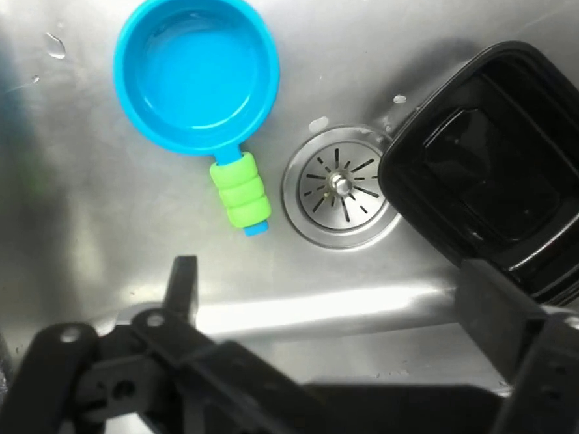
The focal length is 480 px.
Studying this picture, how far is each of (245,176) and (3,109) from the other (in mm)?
195

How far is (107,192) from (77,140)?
0.049 meters

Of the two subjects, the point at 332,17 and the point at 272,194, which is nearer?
the point at 332,17

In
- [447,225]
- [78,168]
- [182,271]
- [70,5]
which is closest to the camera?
[182,271]

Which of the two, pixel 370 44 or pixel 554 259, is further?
pixel 554 259

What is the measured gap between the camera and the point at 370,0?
1.221 ft

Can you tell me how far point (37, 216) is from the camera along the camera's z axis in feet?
1.285

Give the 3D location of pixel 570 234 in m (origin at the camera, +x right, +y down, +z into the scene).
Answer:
(0.244, 0.015, 0.446)

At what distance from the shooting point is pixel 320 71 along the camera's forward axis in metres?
0.387

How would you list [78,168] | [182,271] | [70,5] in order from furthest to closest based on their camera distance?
1. [78,168]
2. [70,5]
3. [182,271]

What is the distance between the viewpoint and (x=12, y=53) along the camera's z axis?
34.2cm

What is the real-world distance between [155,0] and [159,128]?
8.8 cm

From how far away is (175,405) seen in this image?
111 millimetres

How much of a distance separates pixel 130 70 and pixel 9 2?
0.102 meters

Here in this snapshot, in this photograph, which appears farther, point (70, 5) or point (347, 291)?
point (347, 291)

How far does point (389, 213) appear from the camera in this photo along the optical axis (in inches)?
17.44

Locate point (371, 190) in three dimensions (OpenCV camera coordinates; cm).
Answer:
(7.2, -2.3, 43.3)

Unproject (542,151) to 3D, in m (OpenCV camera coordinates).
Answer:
(0.211, -0.055, 0.427)

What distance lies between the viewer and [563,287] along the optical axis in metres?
0.435

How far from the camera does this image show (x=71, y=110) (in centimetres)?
36.6

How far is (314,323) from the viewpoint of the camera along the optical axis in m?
0.473

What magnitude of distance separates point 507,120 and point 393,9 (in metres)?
0.133
